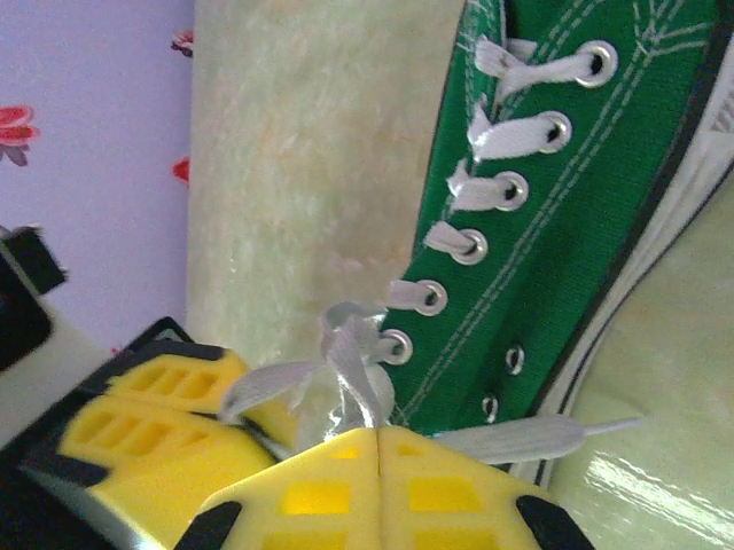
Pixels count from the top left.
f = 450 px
Estimate the distance that separates the eyelets seen at column 427, row 297 and pixel column 290, row 454.
Answer: 55 millimeters
Give the range difference of pixel column 369, row 65 relative to the eyelets seen at column 427, row 297.
Answer: 117 millimeters
Which one is less deep in the scene, pixel column 90, row 108 or pixel column 641, row 423?
Answer: pixel column 641, row 423
Work out how far pixel column 568, row 296 is from the camera's viewpoint.
Answer: 112 millimeters
How far away does pixel column 290, row 454 sit from the point where this was shot?
Answer: 116 millimeters
What's the as-the-crow-flies distance from pixel column 678, row 486 to pixel column 90, row 108?
Answer: 684 millimeters
camera to pixel column 49, row 479 distance pls
Answer: 115 millimeters
